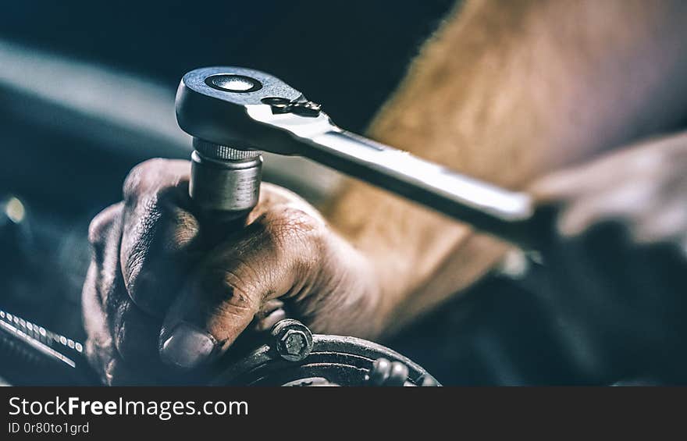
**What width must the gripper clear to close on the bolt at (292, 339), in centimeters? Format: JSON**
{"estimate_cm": 1.5}

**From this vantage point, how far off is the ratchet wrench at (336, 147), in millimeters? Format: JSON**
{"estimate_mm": 337}

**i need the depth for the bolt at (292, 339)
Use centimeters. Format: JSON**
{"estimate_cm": 38.4}

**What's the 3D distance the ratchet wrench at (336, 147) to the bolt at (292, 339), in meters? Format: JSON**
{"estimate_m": 0.087}

